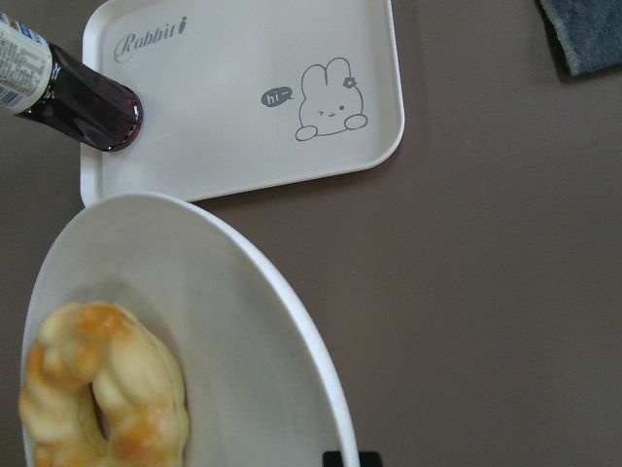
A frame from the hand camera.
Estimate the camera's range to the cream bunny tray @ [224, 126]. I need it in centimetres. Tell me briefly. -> 38.9cm, roughly.
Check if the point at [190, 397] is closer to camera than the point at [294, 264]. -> yep
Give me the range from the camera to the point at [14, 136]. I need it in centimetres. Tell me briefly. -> The camera is 48.8cm from the point at [14, 136].
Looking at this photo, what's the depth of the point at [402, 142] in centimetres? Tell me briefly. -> I'd say 33.3cm.
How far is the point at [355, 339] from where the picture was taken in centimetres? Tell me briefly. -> Close to 32.6cm.
